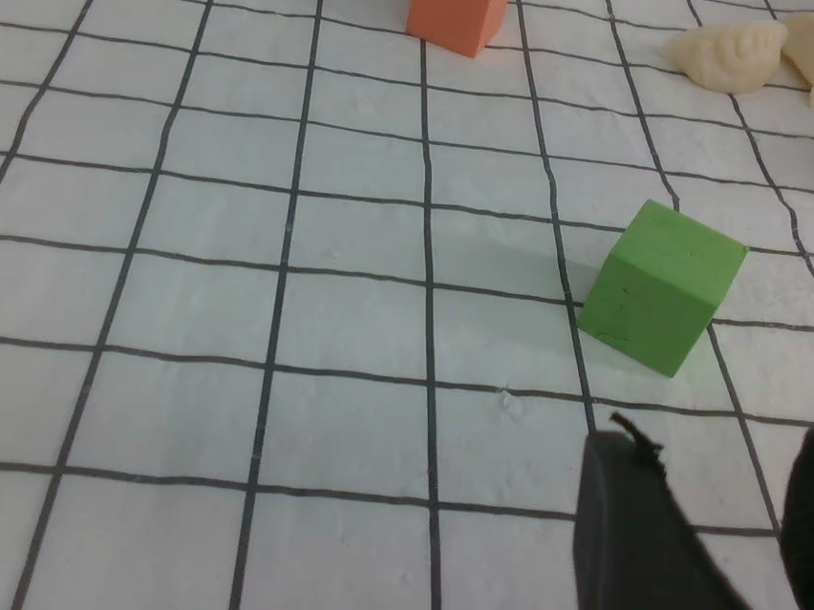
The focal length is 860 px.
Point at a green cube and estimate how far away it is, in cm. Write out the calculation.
Position in the image: (673, 262)
Edges: (626, 353), (694, 221)
Apparent span = sqrt((694 - 626)^2 + (353 - 221)^2) = 148 px
True span ≈ 4.6 cm
Depth = focal length * true span / apparent span = 860 * 4.6 / 148 = 26.7 cm
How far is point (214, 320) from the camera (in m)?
0.257
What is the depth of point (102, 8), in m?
0.365
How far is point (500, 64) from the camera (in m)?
0.382
